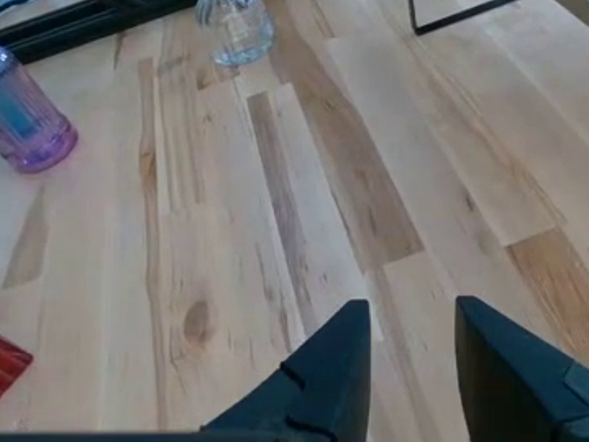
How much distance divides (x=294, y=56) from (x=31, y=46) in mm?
344

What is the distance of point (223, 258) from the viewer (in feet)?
1.249

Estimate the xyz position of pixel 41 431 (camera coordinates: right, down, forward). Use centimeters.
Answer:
(-14.9, 12.5, 33.4)

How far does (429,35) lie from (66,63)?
1.372 ft

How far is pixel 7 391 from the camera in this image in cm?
36.2

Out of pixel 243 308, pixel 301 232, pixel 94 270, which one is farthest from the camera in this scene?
pixel 94 270

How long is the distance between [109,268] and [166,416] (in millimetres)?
136

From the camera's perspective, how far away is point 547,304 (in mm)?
285

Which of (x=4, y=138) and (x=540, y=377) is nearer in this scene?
(x=540, y=377)

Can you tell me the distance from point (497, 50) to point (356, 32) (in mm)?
144

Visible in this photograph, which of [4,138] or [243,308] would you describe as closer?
[243,308]

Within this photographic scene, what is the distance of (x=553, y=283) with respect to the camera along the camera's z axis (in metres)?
0.291

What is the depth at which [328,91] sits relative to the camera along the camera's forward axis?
47.2 cm

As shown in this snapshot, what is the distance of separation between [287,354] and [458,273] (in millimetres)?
113

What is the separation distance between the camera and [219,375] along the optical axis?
1.055 ft

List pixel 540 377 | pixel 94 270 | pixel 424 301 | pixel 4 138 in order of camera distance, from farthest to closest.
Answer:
pixel 4 138
pixel 94 270
pixel 424 301
pixel 540 377

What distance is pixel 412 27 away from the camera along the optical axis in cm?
49.9

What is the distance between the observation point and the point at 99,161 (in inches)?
19.70

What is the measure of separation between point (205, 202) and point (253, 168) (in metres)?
0.046

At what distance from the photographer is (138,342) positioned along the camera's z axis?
0.355m

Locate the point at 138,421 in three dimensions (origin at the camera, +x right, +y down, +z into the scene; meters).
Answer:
(-0.089, 0.116, 0.318)

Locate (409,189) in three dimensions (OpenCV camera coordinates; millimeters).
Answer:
(82, -22, 370)

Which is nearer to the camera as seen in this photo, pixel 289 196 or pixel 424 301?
pixel 424 301
